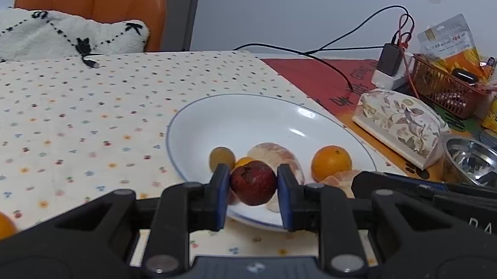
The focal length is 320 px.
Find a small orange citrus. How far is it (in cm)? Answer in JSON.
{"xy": [330, 160], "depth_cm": 29.1}
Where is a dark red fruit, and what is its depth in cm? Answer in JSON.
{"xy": [252, 181], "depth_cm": 13.7}
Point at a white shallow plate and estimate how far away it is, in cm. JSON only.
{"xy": [238, 122], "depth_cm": 35.4}
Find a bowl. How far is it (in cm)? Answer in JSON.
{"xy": [470, 162], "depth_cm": 37.0}
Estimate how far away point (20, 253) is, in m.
0.05
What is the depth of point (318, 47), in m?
1.12
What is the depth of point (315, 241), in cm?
24.2
